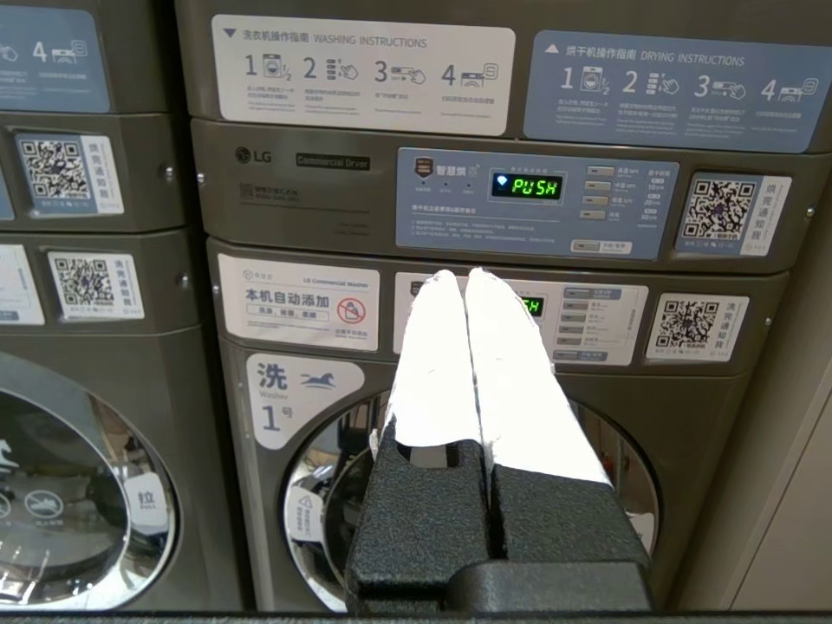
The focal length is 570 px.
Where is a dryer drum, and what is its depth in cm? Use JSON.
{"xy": [331, 469], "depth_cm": 76.8}
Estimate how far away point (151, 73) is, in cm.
58.7
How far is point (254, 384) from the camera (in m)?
0.717
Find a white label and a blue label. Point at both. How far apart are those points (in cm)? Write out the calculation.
White label: at (312, 72), depth ≈ 53.5 cm
Blue label: at (627, 89), depth ≈ 52.5 cm
Difference in the image plane ≈ 29.6 cm
Depth difference = 53.5 - 52.5 = 1.0 cm
Straight-line distance = √(difference in the image plane² + depth difference²) = √(29.6² + 1.0²) = 29.6 cm
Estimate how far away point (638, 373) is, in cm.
67.8
